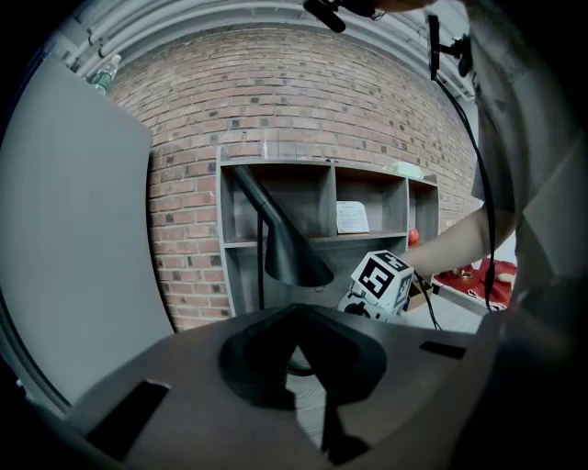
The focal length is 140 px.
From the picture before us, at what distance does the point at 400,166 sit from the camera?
417mm

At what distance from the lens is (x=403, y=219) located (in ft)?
1.438

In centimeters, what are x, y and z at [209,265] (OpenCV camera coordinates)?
(-32.1, 11.5, 47.7)

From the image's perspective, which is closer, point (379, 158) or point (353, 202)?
point (353, 202)

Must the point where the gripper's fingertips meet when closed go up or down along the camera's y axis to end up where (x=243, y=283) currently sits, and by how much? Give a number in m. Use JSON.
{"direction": "down", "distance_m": 0.125}

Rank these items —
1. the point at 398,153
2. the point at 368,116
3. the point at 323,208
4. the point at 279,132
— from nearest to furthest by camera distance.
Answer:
the point at 279,132 < the point at 323,208 < the point at 368,116 < the point at 398,153

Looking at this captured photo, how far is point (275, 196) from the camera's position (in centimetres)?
47.5

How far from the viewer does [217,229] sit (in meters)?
0.467

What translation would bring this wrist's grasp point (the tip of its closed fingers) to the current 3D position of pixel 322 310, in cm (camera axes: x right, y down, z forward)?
(1.4, 0.3, -1.5)

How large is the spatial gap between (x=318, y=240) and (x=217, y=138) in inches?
20.89

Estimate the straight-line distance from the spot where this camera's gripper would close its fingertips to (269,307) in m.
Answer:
0.483

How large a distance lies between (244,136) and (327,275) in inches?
21.62

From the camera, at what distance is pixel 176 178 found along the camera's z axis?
41.7 centimetres

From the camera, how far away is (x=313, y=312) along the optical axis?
9.3 cm

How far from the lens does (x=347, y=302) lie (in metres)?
0.264

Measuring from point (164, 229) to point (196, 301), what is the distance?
0.321 meters

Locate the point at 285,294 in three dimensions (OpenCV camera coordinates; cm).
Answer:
(-3.5, 23.4, 52.7)

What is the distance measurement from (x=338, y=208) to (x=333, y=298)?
0.387 metres

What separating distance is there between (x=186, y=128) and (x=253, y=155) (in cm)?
32.9

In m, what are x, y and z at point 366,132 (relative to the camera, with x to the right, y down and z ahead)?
(0.329, -0.472, 0.503)

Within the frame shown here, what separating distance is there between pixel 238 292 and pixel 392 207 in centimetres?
66.3

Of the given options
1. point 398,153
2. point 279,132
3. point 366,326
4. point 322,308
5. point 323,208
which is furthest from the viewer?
point 398,153

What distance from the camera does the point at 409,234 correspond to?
49.0cm

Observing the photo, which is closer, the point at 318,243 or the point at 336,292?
the point at 318,243

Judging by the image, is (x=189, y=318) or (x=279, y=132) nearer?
(x=279, y=132)

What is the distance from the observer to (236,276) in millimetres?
429

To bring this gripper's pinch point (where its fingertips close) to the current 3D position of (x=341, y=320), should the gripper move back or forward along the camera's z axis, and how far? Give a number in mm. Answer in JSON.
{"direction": "back", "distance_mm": 36}
